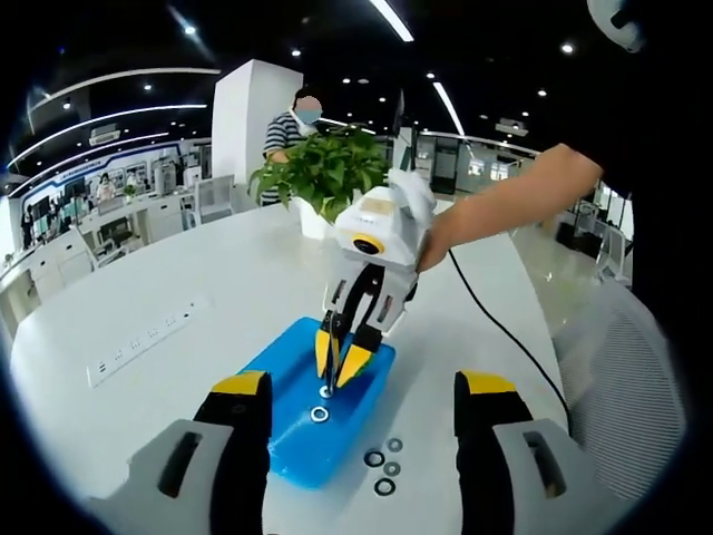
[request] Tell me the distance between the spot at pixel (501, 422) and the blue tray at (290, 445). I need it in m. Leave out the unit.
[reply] 0.197
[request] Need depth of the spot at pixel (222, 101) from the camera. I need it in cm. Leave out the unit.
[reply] 238.6
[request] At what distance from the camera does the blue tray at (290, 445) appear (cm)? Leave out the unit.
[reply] 16.9
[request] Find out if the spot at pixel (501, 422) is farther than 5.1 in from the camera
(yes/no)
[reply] No.
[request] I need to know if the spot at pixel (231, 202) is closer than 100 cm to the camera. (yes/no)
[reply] No.
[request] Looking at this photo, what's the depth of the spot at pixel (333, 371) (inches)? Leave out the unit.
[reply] 8.3
